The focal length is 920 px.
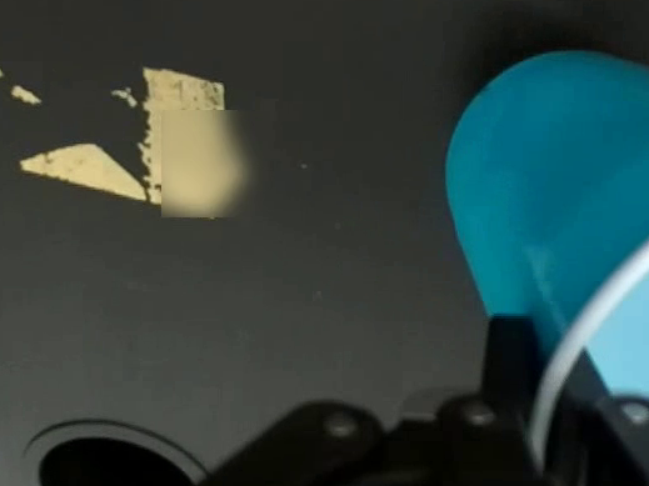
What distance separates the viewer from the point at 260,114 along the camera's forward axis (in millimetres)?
280

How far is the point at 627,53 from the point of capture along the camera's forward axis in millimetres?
249

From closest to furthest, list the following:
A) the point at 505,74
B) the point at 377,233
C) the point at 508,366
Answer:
1. the point at 508,366
2. the point at 505,74
3. the point at 377,233

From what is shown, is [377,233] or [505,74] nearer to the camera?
[505,74]

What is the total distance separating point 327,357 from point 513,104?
0.468 feet

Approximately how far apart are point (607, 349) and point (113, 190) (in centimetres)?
17.4

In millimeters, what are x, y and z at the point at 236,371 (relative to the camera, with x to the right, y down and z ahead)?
(-33, 49, 347)

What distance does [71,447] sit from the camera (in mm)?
392

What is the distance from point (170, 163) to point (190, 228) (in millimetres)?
26

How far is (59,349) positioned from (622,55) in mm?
230

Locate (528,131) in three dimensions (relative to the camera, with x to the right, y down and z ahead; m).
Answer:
(0.045, -0.025, 0.203)

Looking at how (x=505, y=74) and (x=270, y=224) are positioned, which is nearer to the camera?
(x=505, y=74)

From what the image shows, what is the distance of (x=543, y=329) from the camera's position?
15.3cm

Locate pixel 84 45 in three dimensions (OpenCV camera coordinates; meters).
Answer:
(-0.070, -0.058, 0.275)

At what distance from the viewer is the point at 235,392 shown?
13.94 inches

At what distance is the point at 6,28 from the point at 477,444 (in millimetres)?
213

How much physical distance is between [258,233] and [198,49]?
0.217 feet

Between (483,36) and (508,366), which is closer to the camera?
(508,366)

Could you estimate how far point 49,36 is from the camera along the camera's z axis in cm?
27.5

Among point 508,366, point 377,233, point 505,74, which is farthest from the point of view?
point 377,233

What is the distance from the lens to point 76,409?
37.3 cm

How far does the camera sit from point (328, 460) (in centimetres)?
11.4

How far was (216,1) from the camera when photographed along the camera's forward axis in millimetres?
261
